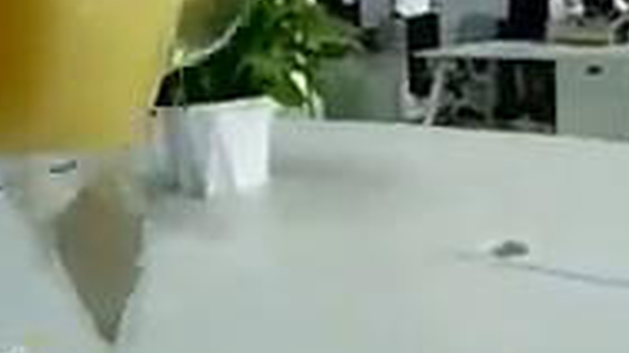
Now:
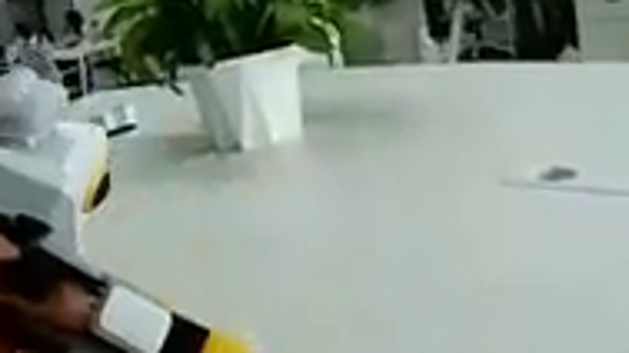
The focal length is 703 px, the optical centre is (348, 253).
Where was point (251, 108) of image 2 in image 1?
[218, 154]
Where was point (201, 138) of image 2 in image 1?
[166, 177]
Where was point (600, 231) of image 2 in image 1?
[544, 312]
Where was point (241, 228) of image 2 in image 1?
[194, 275]
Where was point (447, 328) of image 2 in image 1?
out of view
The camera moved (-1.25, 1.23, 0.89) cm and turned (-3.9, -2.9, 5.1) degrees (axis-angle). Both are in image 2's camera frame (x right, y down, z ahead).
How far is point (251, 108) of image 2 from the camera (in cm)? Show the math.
Match in image 1: (218, 154)
Lens distortion: small
With the camera's turn undone = (218, 154) rotated by (3.9, 2.9, -5.1) degrees = (243, 116)
Shift in x = 243 − 251 = -8 px, too small to triangulate
Depth by eye ≈ 89.8 cm
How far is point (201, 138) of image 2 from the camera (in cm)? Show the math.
Match in image 1: (166, 177)
Lens distortion: small
With the camera's turn undone = (166, 177) rotated by (3.9, 2.9, -5.1) degrees = (194, 144)
Shift in x = 194 − 201 = -7 px, too small to triangulate
Depth by eye ≈ 106.6 cm
